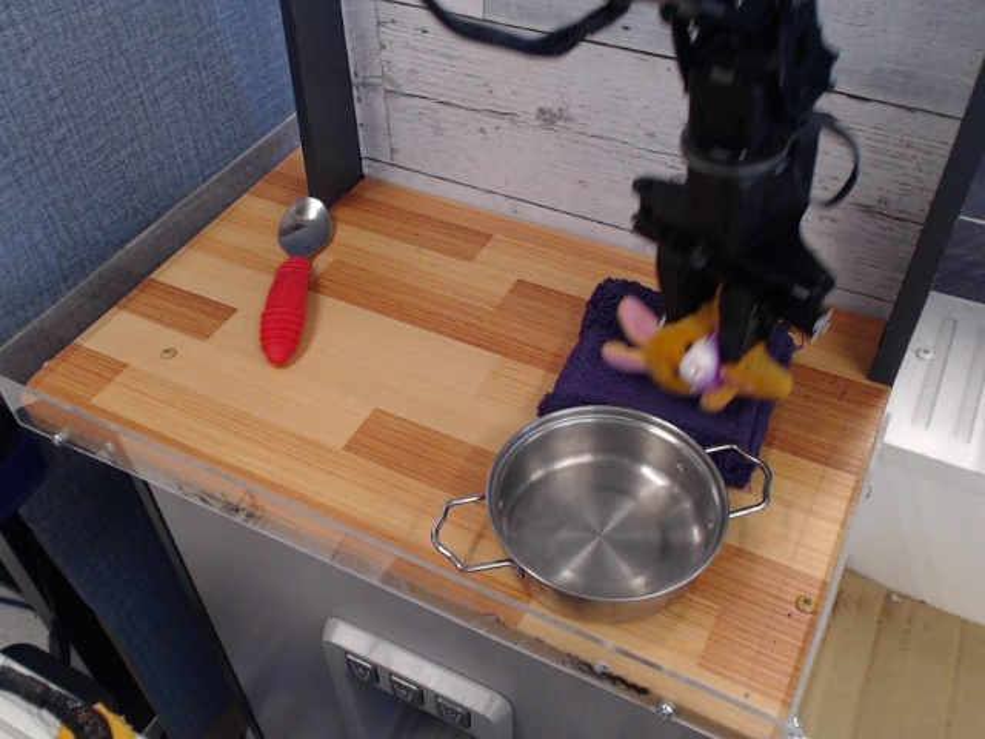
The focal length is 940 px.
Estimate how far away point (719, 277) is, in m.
0.406
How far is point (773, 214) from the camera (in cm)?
38.0
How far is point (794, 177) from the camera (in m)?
0.374
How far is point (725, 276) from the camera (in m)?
0.402
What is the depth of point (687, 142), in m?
0.359
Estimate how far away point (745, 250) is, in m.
0.380
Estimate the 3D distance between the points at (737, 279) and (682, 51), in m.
0.103
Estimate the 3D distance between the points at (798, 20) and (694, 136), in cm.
6.1
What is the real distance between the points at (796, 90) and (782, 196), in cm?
5.8
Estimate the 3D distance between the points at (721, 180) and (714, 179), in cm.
0.2
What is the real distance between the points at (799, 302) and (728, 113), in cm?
8.9
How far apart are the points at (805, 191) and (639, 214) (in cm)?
7.6
